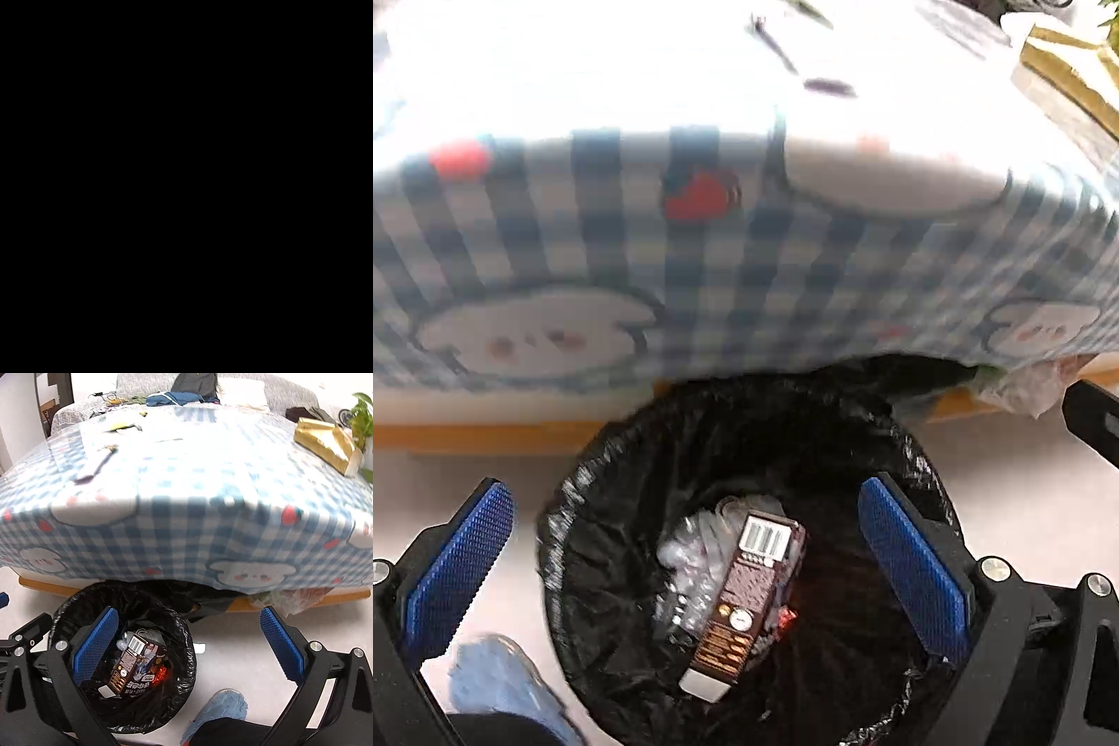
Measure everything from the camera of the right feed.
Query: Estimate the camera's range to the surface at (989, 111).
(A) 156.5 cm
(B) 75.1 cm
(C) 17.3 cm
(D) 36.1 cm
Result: C
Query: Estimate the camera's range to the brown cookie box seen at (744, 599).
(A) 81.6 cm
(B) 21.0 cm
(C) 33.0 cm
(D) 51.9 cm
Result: C
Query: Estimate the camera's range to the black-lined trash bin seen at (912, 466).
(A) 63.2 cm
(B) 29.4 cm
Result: B
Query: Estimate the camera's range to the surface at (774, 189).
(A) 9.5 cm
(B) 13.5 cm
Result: B
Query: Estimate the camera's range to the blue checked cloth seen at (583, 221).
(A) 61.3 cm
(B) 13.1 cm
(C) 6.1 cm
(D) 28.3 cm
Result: B
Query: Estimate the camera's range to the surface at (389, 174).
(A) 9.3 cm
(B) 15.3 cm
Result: A
